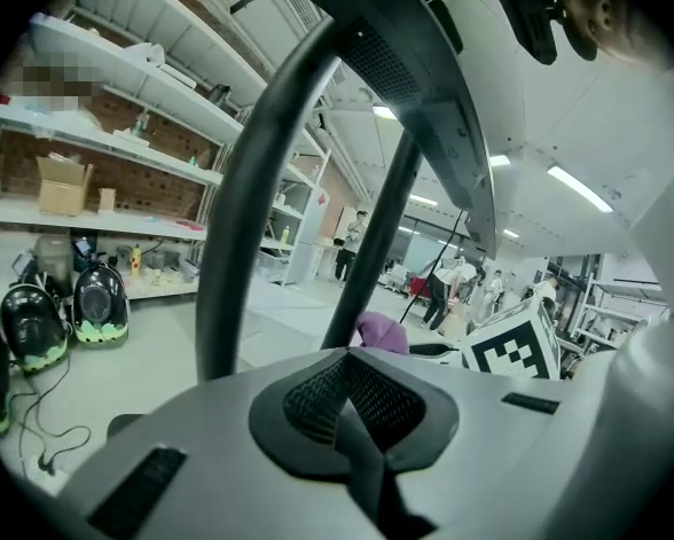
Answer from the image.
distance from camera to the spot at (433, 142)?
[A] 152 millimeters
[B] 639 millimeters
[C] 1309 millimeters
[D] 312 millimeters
[A]
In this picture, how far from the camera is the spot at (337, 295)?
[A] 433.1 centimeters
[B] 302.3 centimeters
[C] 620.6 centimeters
[B]
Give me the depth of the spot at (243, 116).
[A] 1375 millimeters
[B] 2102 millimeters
[A]
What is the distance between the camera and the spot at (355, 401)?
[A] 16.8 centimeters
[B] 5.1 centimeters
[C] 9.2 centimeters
[C]
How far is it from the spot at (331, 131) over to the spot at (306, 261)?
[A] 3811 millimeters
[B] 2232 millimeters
[B]
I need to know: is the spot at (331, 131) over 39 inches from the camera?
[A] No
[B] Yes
[B]
